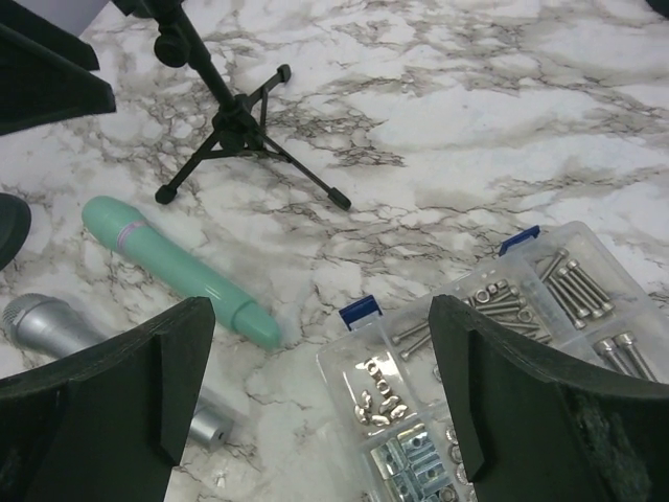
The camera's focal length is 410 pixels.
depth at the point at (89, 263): 16 in
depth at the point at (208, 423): 11 in
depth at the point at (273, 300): 13 in
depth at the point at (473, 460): 4 in
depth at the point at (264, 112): 16 in
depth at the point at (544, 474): 3 in
